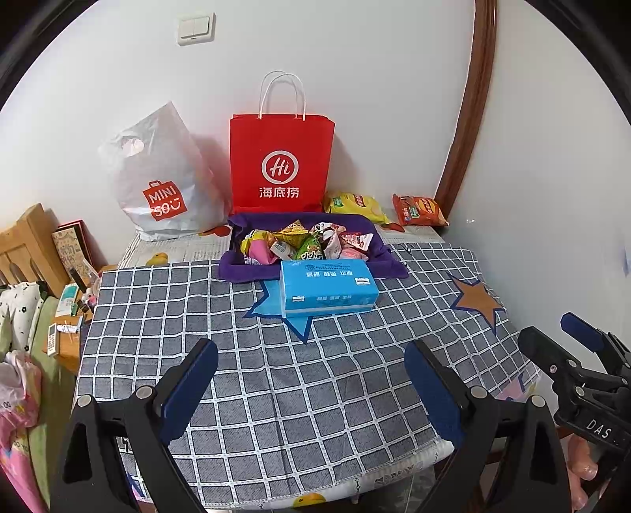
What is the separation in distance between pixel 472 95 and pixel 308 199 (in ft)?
2.088

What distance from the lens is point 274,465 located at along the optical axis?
0.224 metres

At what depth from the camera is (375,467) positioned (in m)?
0.226

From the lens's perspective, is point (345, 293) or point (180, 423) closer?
point (180, 423)

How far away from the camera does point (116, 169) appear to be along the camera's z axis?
1.167ft

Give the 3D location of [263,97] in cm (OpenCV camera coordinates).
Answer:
(-11.4, -42.5, 46.7)

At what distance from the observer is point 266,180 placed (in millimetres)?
532

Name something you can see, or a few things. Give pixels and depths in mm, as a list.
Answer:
- blue tissue pack (327,287): 381 mm
- checked cloth (275,374): 315 mm

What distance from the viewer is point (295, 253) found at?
1.610 ft

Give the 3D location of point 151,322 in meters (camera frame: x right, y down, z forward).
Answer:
(-0.274, 0.084, 0.348)

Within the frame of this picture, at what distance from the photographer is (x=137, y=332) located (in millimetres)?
327

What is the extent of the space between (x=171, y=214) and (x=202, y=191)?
90mm

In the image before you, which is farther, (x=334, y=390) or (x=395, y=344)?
(x=395, y=344)

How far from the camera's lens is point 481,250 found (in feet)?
2.062

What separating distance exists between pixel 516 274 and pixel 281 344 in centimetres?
64.0

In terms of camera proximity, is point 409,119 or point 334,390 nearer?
point 334,390

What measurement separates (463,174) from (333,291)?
0.664 m

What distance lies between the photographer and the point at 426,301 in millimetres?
453
